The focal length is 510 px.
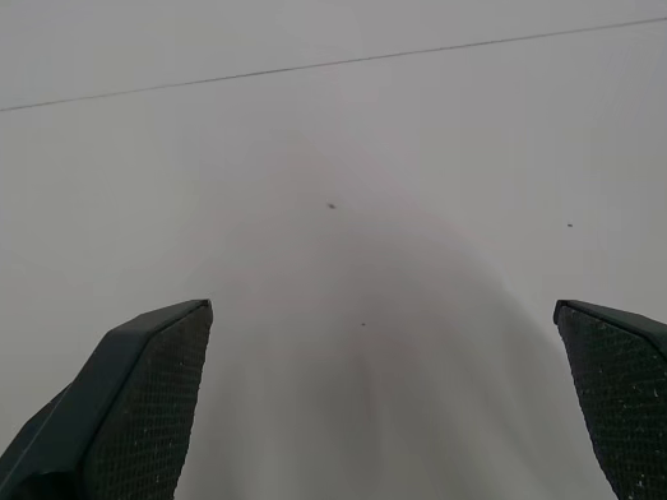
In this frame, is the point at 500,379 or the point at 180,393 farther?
the point at 500,379

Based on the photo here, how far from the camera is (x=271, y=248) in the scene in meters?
0.147

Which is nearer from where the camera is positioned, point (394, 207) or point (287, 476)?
point (287, 476)

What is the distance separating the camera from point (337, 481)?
10.6 centimetres

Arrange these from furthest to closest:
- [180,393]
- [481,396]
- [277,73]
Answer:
[277,73], [481,396], [180,393]

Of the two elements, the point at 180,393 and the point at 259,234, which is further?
the point at 259,234

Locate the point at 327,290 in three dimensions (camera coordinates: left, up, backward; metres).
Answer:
(0.002, -0.011, -0.138)

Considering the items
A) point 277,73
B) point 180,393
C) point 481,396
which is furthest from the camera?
point 277,73

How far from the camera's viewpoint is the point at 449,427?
0.375 feet

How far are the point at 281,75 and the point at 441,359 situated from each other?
0.129 metres

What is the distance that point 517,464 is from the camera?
4.27 inches

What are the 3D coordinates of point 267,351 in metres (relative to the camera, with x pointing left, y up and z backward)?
(0.017, -0.026, -0.126)

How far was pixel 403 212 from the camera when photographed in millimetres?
156

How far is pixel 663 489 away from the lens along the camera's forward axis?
0.217ft

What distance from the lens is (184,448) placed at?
3.32 inches

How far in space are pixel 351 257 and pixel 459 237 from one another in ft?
0.109

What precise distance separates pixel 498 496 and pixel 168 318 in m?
0.078

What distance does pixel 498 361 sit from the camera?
12.4 cm

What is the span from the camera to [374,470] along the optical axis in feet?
0.355

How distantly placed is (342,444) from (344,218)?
0.069 m

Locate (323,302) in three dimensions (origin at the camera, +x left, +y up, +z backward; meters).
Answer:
(0.003, -0.014, -0.135)

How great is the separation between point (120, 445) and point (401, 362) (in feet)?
0.250

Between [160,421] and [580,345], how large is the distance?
0.241 ft
